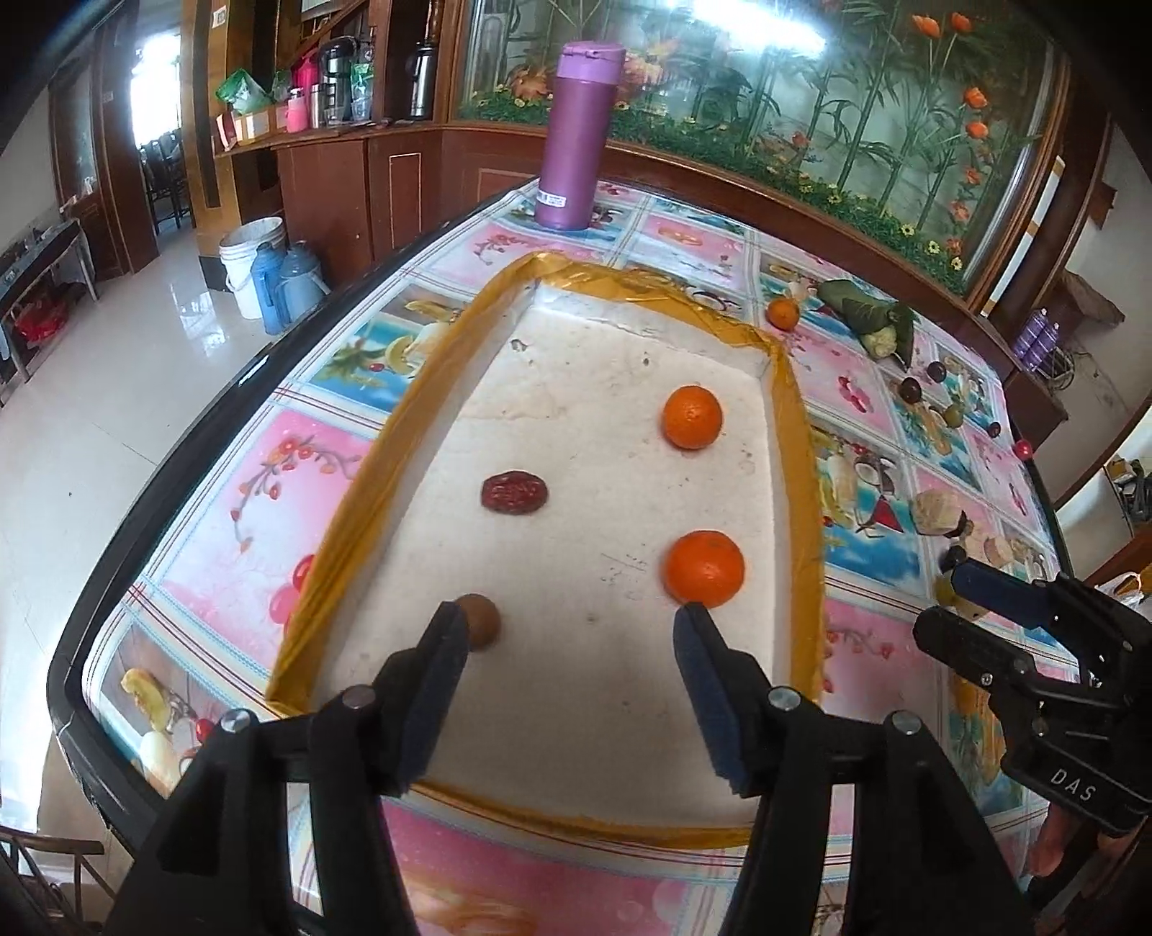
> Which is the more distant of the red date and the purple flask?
the purple flask
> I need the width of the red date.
20mm
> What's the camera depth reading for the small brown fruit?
153mm
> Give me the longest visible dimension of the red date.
31mm
